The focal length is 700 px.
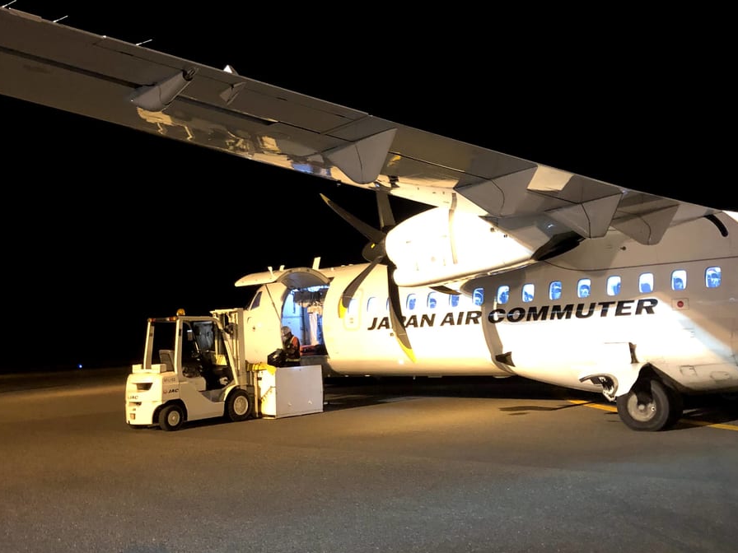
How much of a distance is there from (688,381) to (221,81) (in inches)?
321

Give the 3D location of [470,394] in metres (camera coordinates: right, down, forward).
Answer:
(2.47, 2.87, 17.41)

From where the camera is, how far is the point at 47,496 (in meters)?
7.60

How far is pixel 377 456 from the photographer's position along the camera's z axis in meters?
9.14

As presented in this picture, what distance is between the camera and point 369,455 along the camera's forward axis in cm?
922

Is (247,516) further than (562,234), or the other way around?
(562,234)

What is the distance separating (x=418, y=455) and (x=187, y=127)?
5.02 meters

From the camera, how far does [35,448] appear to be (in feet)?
35.5

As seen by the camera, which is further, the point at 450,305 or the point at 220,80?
the point at 450,305

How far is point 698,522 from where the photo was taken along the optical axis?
588cm

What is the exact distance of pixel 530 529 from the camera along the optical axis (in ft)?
19.0

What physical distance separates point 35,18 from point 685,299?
900cm

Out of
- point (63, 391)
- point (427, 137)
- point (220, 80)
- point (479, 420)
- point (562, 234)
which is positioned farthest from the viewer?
point (63, 391)

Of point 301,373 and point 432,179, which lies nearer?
point 432,179

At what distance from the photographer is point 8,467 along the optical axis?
30.9 feet

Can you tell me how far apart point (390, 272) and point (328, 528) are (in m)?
8.83

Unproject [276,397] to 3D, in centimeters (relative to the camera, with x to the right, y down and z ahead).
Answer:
(-177, 229, 1345)

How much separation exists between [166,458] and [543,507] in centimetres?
530

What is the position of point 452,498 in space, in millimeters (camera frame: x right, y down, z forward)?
(800, 2128, 6906)

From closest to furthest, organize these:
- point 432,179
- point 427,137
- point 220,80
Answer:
point 220,80
point 427,137
point 432,179

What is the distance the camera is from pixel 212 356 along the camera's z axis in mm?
13871

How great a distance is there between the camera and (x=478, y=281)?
12724mm

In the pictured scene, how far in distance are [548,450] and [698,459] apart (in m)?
1.73
